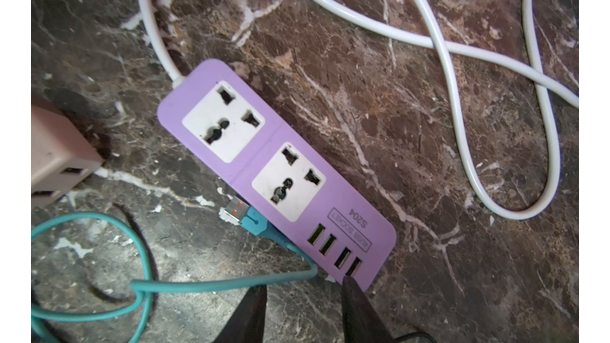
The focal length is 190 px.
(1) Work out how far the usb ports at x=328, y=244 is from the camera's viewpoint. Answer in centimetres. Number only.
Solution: 12.0
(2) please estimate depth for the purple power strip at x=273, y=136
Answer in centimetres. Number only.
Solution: 11.6
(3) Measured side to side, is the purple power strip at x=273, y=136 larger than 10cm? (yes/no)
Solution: no
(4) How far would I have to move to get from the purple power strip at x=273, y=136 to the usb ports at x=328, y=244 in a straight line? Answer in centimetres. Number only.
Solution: 7.1
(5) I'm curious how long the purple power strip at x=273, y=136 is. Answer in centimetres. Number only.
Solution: 15.8
